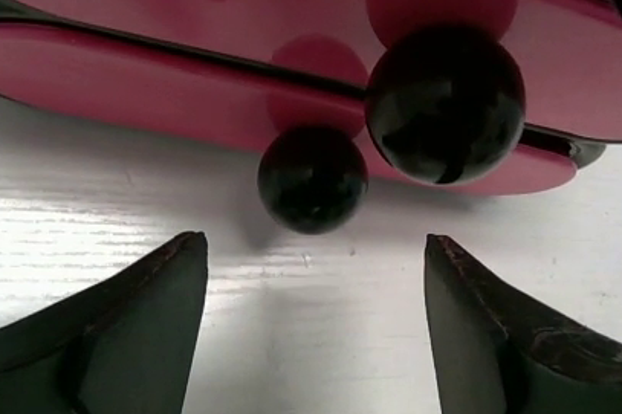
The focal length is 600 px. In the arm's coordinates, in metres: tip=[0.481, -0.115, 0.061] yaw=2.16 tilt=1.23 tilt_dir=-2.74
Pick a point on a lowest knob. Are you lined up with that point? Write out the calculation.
Lowest knob: at (314, 176)
Going straight down, the gripper lands at: (312, 247)
Offset right in the image ≈ -0.002 m
Offset up in the image ≈ 0.016 m
Image right, in the arm's axes = (cos(yaw), sin(yaw)) = (cos(2.16), sin(2.16)) = (-0.556, 0.831)
Image up, in the arm's axes = (-sin(yaw), cos(yaw)) = (-0.831, -0.556)
Move = offset right * image right + offset up * image up = -0.002 * (-0.556, 0.831) + 0.016 * (-0.831, -0.556) = (-0.012, -0.011) m
Target = tip + move = (0.481, -0.115) + (-0.012, -0.011) = (0.469, -0.126) m
Length of the move = sqrt((-0.012)^2 + (-0.011)^2) = 0.016 m
Lined up (within 0.02 m)? 0.016 < 0.02, so yes
